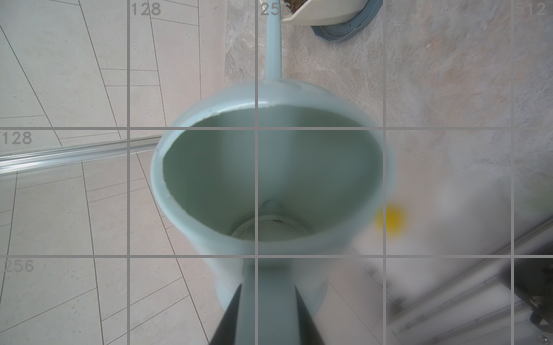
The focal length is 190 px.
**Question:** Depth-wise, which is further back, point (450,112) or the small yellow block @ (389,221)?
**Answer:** That would be the small yellow block @ (389,221).

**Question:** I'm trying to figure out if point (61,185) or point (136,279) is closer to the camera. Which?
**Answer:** That would be point (136,279).

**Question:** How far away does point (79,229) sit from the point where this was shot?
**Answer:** 395 mm or so.

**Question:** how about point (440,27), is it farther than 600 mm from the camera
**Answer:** no

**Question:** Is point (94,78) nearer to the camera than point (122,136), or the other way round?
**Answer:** Looks like point (94,78).

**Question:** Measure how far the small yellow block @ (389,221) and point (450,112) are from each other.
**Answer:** 156 mm

